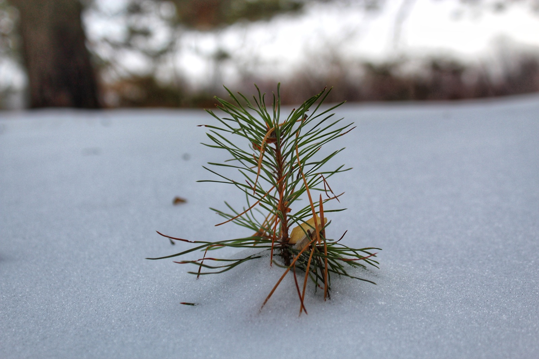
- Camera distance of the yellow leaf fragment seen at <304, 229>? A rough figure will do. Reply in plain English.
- Approximately 21 centimeters.
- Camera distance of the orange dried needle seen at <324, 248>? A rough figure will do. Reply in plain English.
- Approximately 20 centimeters.
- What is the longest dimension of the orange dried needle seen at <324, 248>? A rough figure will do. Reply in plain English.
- My estimate is 5 centimeters.
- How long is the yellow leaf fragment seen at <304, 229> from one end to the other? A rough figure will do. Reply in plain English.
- Estimated 2 centimeters.
